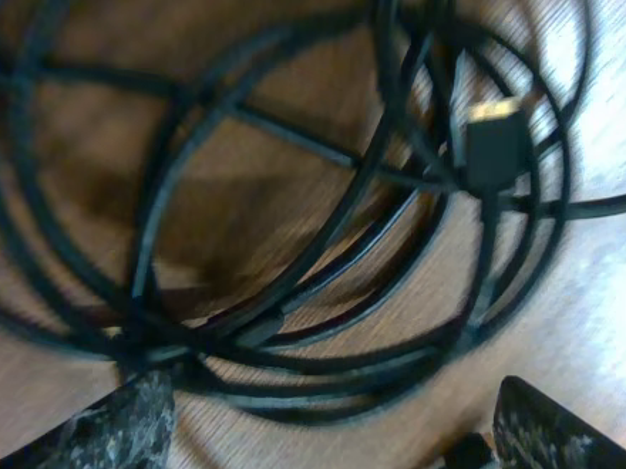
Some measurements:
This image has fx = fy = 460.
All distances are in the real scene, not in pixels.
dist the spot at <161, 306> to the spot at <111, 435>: 7.8 centimeters
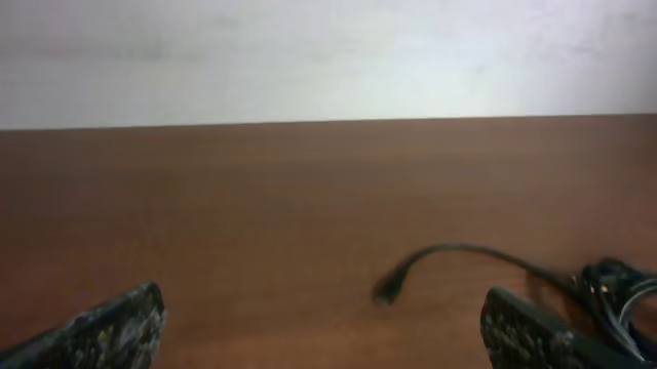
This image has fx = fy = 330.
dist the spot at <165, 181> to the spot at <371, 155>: 30.1 centimeters
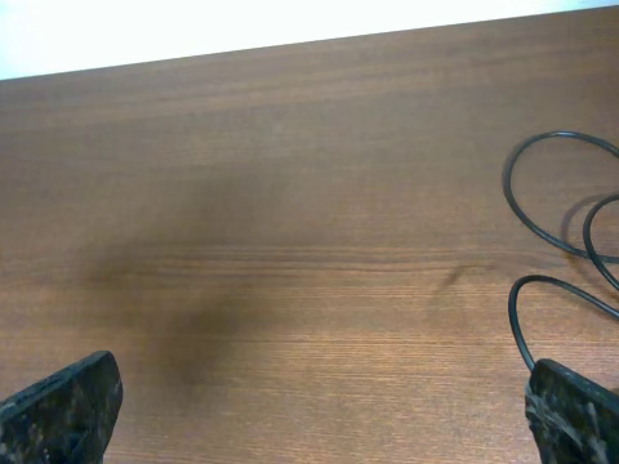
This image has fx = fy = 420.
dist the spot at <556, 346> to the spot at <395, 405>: 14.3 centimeters
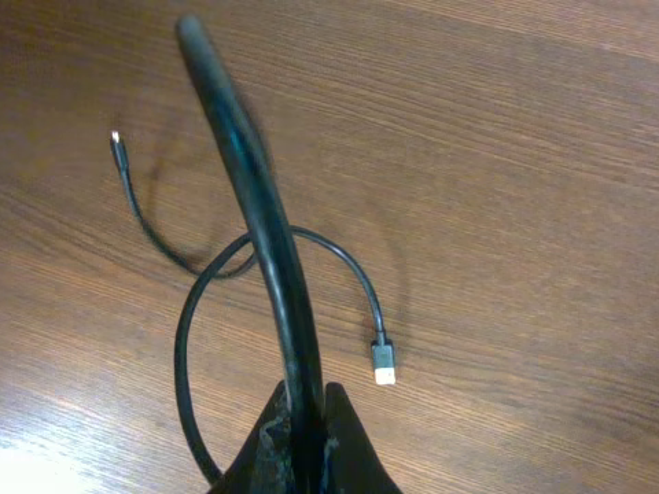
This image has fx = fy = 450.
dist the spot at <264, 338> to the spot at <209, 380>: 5.1 centimeters
